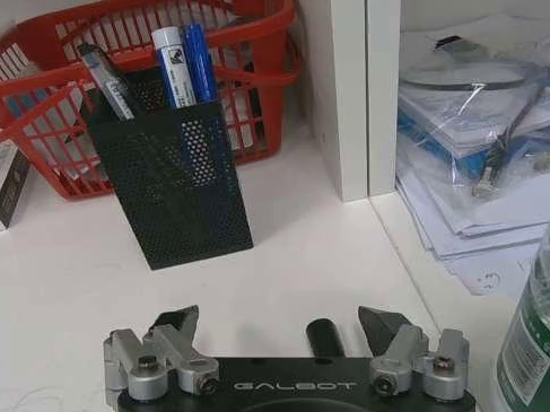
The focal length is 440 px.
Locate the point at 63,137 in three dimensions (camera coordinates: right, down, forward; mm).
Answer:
(-157, -51, 323)

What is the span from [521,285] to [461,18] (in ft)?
1.20

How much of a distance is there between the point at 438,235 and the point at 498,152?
2.84 inches

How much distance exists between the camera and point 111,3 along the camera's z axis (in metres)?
0.42

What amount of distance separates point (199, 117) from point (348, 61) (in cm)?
9.2

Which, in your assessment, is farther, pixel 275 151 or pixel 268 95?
pixel 275 151

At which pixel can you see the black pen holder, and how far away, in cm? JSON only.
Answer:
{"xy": [171, 175], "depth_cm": 25.3}

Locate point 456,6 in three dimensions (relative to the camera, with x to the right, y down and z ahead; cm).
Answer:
(19.8, -21.8, 49.2)

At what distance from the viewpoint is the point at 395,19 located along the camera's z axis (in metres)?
0.24

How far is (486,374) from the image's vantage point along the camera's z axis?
0.687 feet

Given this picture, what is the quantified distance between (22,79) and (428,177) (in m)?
0.28

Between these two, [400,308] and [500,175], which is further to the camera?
[500,175]

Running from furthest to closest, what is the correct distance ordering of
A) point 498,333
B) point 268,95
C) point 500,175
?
1. point 268,95
2. point 500,175
3. point 498,333

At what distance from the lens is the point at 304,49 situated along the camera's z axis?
34.6 centimetres

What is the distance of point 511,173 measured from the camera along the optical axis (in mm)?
292

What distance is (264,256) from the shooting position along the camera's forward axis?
292 mm

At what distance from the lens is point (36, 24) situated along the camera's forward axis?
0.41 meters

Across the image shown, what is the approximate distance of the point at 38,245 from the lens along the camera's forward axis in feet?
1.09
